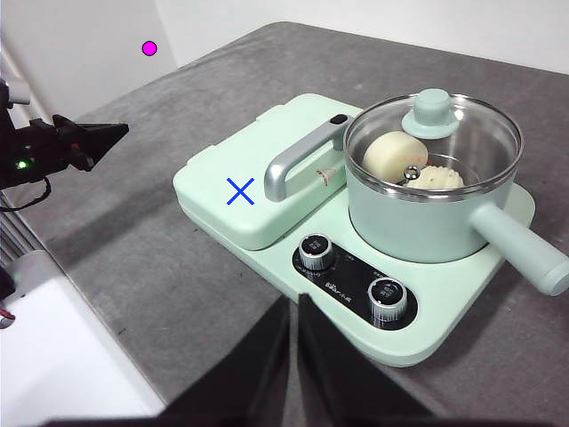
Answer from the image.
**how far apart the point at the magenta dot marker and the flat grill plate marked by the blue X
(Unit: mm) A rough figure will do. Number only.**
1331

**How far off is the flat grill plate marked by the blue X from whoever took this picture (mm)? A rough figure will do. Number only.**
448

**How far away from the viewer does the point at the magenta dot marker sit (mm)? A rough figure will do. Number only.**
1533

